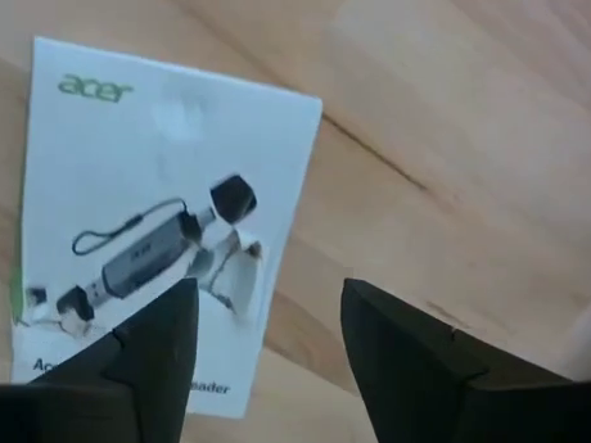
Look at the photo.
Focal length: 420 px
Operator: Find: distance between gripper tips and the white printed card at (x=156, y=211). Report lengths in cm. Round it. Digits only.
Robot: 5
